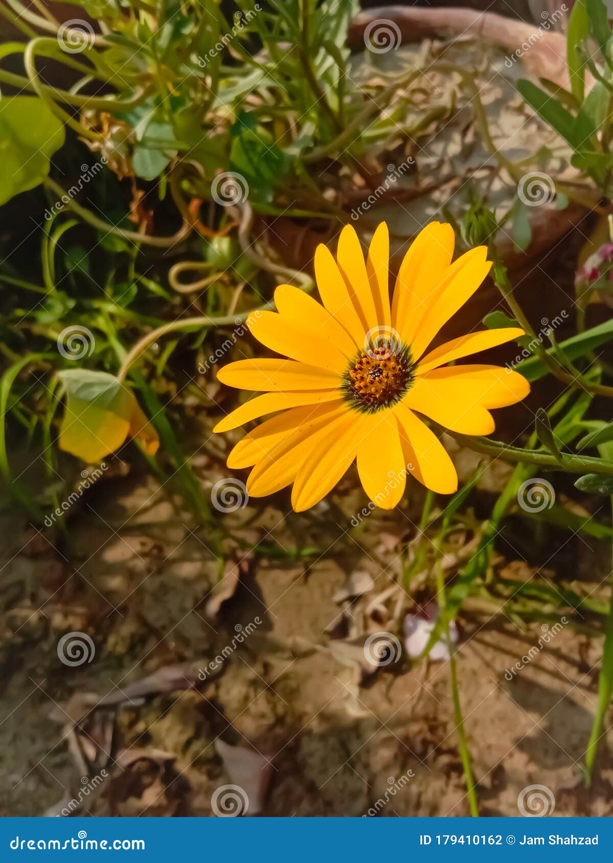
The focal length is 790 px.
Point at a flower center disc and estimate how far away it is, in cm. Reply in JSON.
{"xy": [379, 376], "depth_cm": 16.3}
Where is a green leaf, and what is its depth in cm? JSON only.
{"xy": [100, 415], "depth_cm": 19.8}
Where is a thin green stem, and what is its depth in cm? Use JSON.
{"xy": [456, 691], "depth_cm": 19.5}
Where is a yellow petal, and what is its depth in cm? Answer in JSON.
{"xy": [273, 406], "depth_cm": 15.6}
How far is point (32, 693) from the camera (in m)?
0.220
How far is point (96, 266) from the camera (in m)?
0.242
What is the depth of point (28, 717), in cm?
21.9
